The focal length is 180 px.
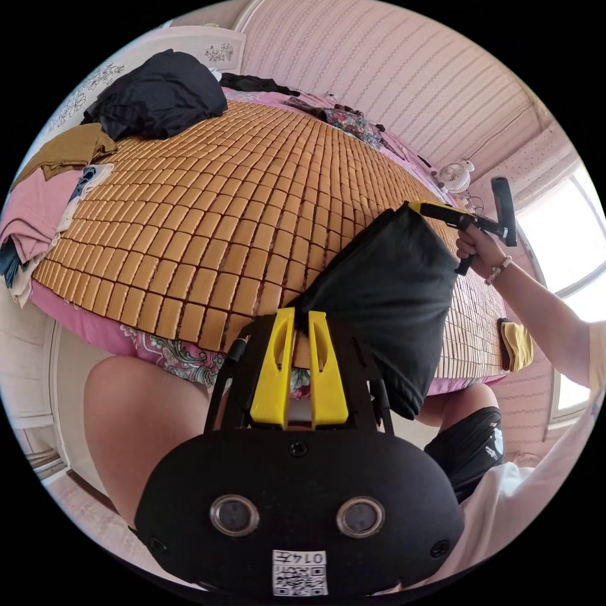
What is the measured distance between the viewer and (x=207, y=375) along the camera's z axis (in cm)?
18.0

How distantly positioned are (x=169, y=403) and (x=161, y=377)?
3.3 cm

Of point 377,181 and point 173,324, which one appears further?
point 377,181

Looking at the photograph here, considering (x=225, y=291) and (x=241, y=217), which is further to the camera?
(x=241, y=217)

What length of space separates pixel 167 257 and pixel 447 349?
517 millimetres

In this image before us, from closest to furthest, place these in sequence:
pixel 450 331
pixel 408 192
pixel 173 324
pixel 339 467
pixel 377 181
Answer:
pixel 339 467, pixel 173 324, pixel 450 331, pixel 377 181, pixel 408 192

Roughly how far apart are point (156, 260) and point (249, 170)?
0.223 m

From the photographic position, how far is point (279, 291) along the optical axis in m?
0.205

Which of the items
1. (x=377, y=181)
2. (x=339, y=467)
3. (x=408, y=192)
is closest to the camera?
(x=339, y=467)

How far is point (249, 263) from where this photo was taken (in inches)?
7.92

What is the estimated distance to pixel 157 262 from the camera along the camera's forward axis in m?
0.165

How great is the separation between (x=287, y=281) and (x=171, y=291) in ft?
0.450

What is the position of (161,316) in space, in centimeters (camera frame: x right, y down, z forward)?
(-15.4, 0.8, 15.3)

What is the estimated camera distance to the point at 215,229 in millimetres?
201

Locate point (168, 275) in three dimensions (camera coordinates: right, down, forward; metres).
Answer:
(-0.157, -0.039, 0.166)

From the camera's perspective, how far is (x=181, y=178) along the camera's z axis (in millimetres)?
201

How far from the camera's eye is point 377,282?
24.6cm

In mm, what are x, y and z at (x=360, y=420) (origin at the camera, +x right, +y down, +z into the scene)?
(21, 42, 58)

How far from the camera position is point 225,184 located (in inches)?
8.88

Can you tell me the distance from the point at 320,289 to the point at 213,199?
0.208 m

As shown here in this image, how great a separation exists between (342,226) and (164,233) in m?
0.274

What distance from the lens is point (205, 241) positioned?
0.629ft
